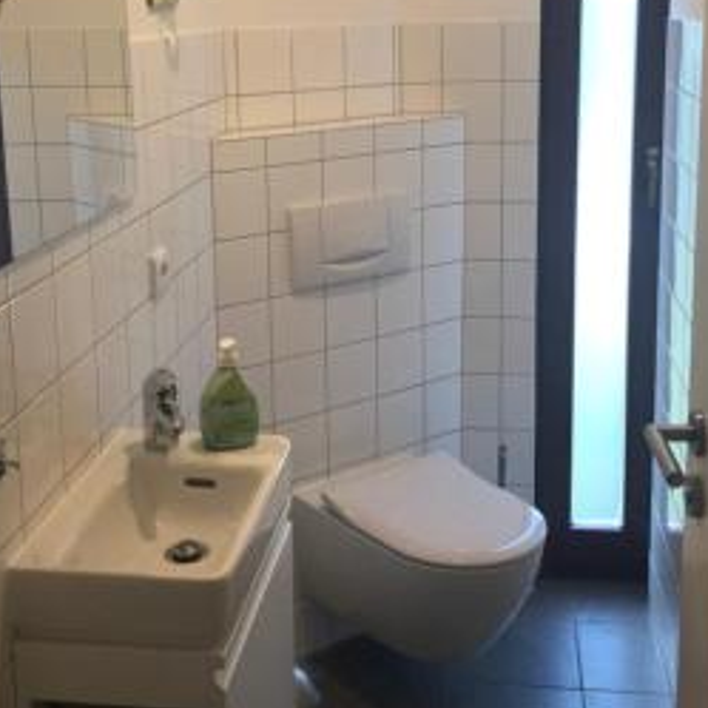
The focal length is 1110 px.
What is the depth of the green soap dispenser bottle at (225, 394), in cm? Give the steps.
Endpoints: (229, 337), (229, 452)
Physical span: about 19.6 cm
Span in the image = 452 - 337 = 115 px
Distance from the camera = focal length * physical span / span in the image = 1110 * 19.6 / 115 = 189.2 cm
